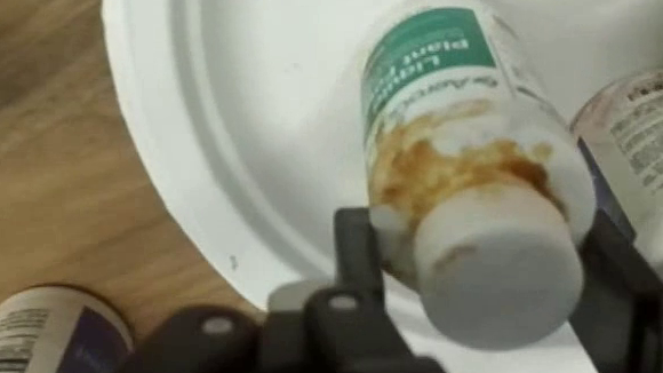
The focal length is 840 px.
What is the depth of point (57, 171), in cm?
23.9
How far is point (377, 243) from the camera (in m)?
0.150
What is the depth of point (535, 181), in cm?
14.9
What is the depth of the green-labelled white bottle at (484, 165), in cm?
15.1
